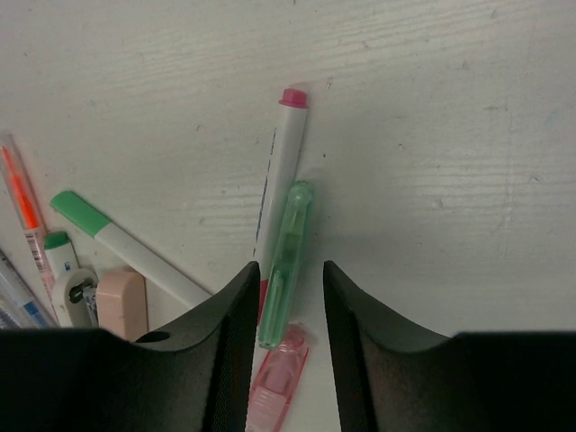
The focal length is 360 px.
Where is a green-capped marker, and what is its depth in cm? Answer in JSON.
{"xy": [126, 247], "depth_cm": 19.0}
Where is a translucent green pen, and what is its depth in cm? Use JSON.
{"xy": [286, 261], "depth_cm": 16.1}
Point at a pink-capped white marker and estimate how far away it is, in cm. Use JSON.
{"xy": [281, 171], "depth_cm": 15.8}
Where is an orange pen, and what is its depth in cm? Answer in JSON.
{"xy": [22, 202], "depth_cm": 19.3}
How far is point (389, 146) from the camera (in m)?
0.15
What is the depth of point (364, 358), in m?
0.06
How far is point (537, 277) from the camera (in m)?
0.16
